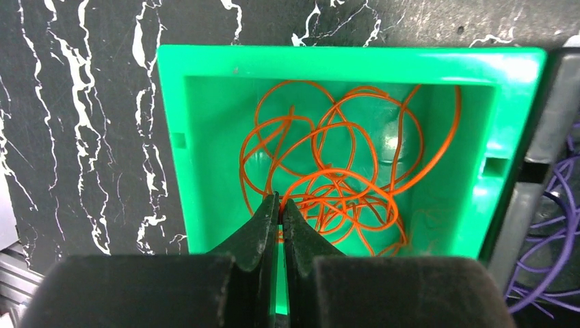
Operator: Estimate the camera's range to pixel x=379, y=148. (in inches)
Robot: 6.9
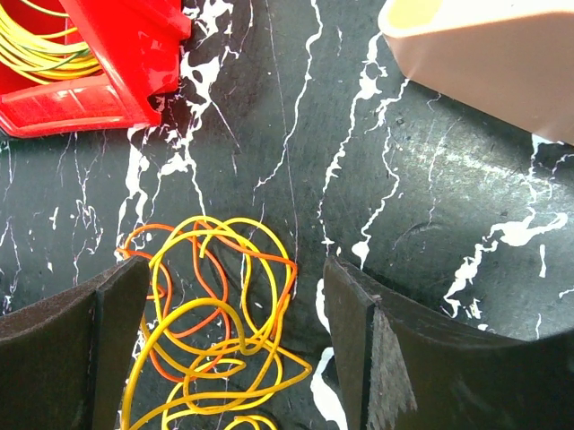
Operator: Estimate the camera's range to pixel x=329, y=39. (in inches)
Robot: 7.0
